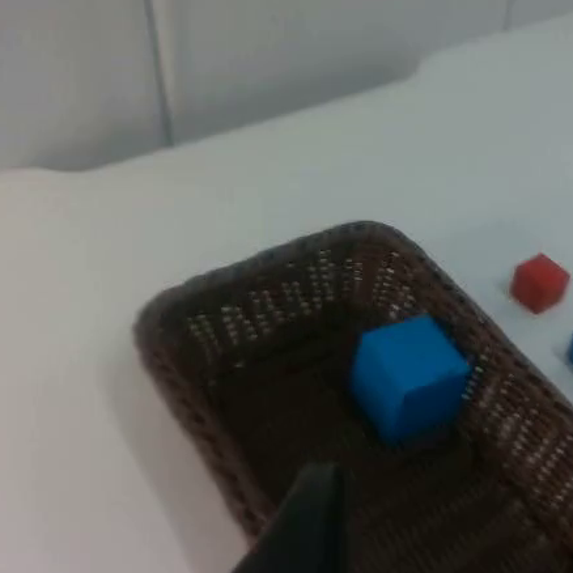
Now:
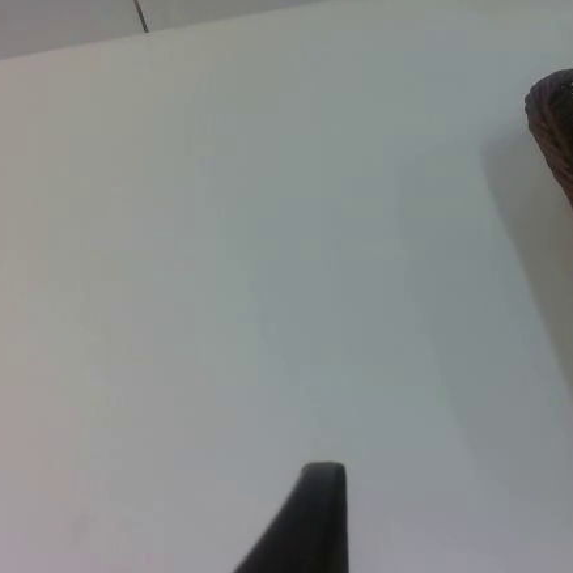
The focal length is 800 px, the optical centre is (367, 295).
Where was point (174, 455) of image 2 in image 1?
out of view
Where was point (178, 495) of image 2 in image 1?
out of view
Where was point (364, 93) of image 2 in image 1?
out of view
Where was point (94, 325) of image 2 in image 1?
out of view
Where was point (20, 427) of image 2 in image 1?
out of view
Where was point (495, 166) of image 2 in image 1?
[113, 404]
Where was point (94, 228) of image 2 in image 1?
out of view
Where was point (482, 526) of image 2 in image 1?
out of view
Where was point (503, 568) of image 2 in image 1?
out of view
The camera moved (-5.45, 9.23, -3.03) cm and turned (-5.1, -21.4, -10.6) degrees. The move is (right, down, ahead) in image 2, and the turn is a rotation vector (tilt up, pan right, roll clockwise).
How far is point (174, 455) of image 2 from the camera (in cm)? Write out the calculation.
Match in image 1: out of view, so can't triangulate
Estimated depth ≈ 38.9 cm
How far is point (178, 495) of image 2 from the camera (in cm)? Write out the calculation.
Match in image 1: out of view, so can't triangulate
Estimated depth ≈ 37.2 cm
